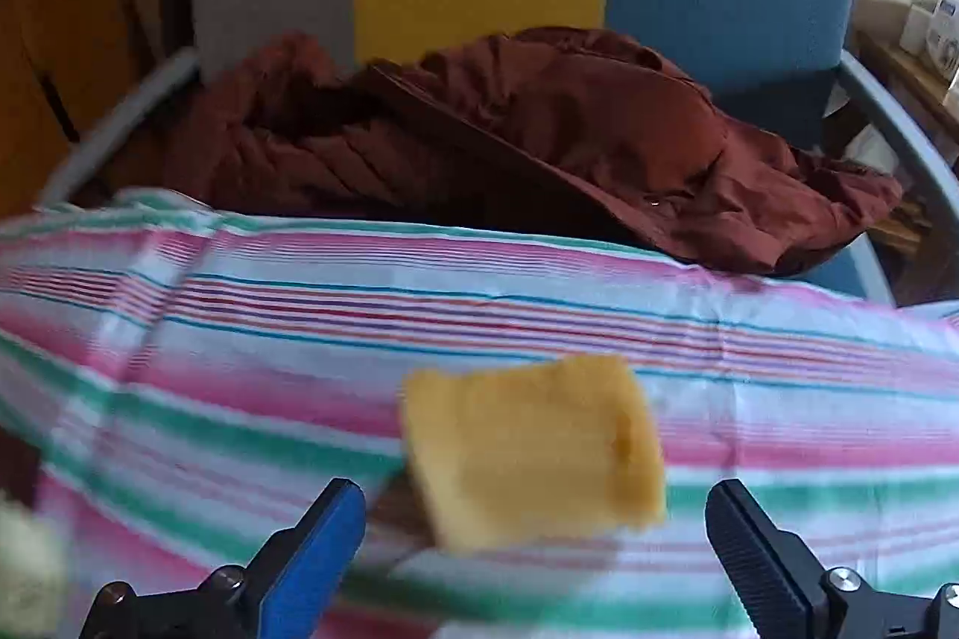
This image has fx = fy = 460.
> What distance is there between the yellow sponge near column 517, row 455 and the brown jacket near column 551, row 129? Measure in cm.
approx. 23.1 cm
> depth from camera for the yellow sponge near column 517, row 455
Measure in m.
approx. 0.124 m
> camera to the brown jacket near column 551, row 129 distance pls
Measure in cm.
approx. 27.4 cm
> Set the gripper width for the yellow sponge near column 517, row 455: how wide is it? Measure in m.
approx. 0.050 m
